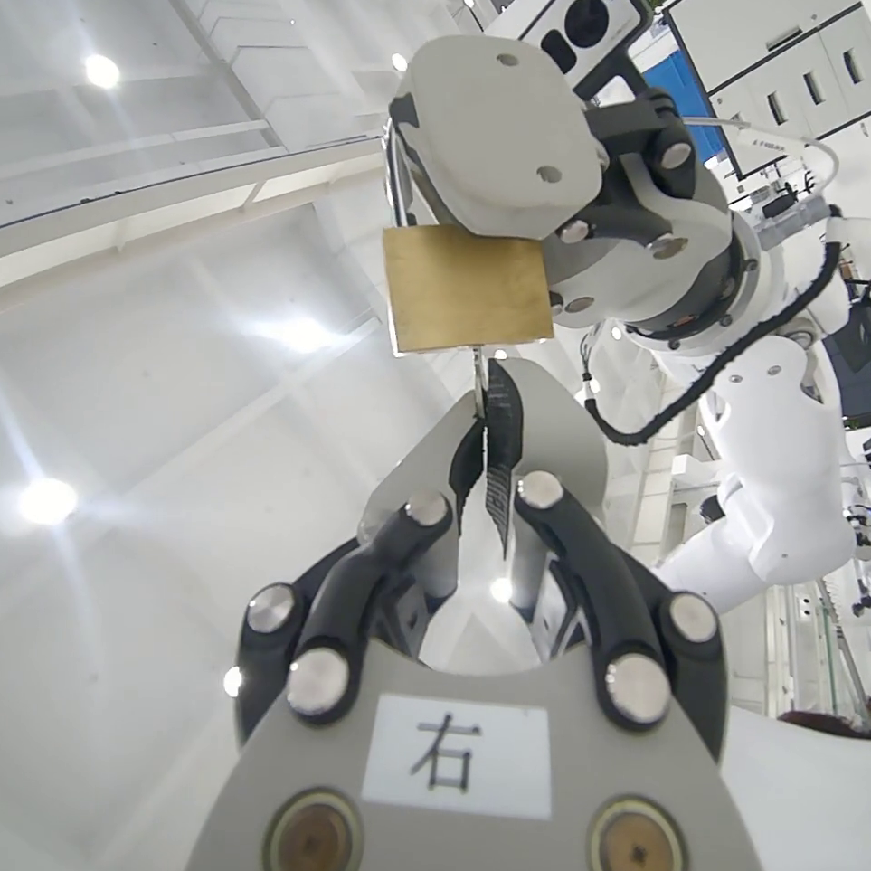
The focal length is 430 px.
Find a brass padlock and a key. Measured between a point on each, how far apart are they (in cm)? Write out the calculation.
Brass padlock: pixel (468, 288), depth: about 12.0 cm
Key: pixel (480, 384), depth: about 14.0 cm
Difference across the image: about 2.7 cm
Depth difference = 14.0 - 12.0 = 2.0 cm
Distance = sqrt(difference across the image^2 + depth difference^2) = sqrt(2.7^2 + 2.0^2) = 3.4 cm
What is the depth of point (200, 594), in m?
2.36
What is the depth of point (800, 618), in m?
4.42
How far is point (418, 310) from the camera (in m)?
0.12
